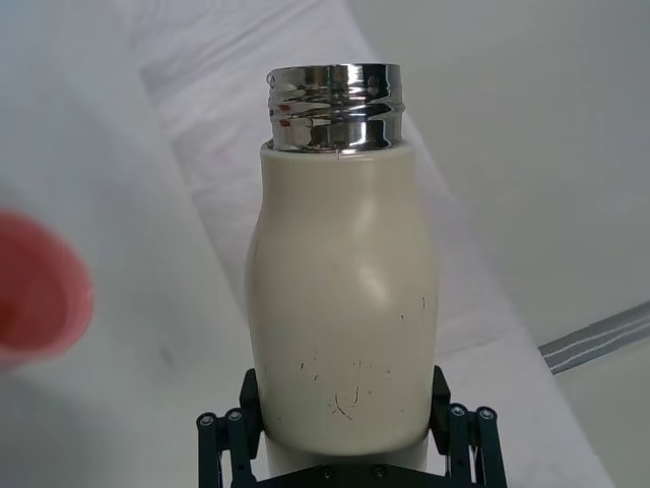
Taking depth into account, pixel (341, 190) and pixel (556, 220) are 721 mm apart.
How much farther pixel (556, 220) is than pixel (88, 211) from the camera: 367 mm.
Looking through the camera, pixel (118, 39) is about 565 mm away.
Pixel (536, 385) and pixel (341, 190) differ in depth, and the closer of them is pixel (341, 190).
The distance separating pixel (65, 172) and pixel (88, 211) is roughly 38 mm.
